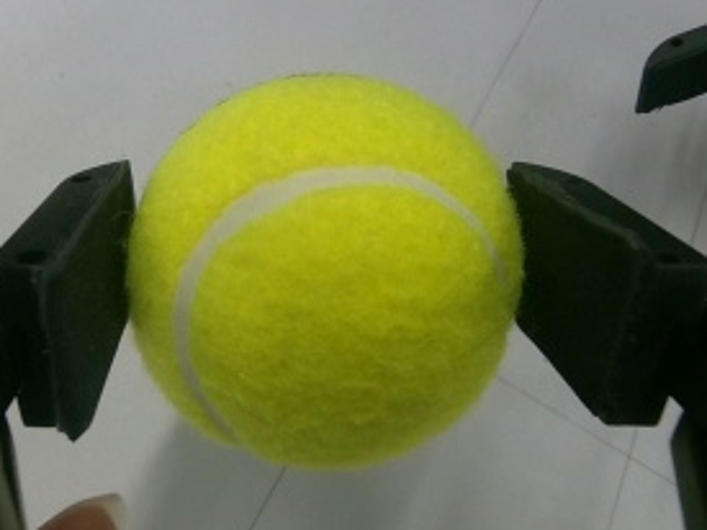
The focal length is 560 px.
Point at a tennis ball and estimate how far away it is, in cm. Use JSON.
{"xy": [325, 248], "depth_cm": 7.8}
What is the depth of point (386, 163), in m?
0.082
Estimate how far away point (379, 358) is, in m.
0.081
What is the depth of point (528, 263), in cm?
10.1
